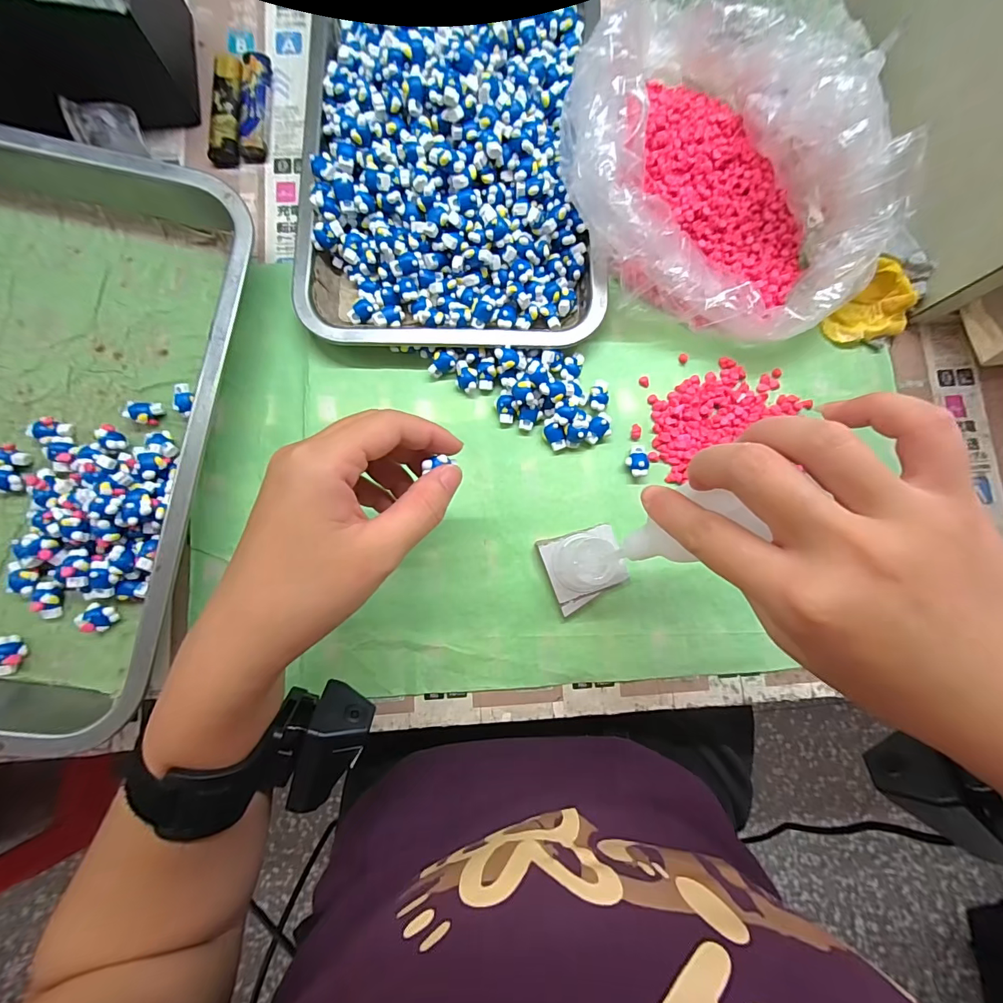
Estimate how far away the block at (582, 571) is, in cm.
28.4
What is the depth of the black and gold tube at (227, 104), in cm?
32.2
